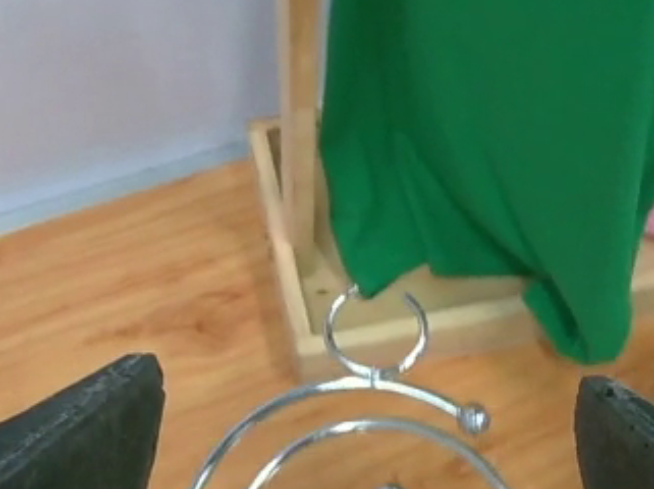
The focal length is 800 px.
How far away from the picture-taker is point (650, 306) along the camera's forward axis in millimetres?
640

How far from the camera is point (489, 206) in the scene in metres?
0.589

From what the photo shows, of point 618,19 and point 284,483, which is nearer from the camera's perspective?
point 618,19

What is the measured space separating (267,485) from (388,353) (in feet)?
0.430

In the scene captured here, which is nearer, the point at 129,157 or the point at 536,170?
the point at 536,170

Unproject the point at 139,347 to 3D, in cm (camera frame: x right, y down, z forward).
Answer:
(-14.8, 8.2, 63.4)

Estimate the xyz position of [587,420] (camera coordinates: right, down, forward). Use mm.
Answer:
(46, 31, 136)

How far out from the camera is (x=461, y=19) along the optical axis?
1.625 ft

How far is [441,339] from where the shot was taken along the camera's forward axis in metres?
0.600

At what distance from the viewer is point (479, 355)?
24.85 inches

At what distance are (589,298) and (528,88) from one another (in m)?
0.143

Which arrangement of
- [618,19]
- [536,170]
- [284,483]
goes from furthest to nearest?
[284,483] > [536,170] > [618,19]

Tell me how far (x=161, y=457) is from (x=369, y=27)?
13.50 inches

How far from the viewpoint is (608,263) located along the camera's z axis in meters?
0.490

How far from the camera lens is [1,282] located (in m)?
0.666

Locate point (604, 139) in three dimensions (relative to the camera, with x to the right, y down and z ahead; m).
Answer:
(0.154, -0.058, 0.438)

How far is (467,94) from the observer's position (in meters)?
0.531

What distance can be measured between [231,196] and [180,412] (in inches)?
8.24

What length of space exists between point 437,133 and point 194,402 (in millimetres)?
272

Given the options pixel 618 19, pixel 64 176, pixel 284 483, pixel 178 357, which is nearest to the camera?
pixel 618 19

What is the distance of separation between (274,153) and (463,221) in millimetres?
172

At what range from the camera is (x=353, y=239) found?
64.7 cm

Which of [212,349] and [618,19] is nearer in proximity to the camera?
[618,19]
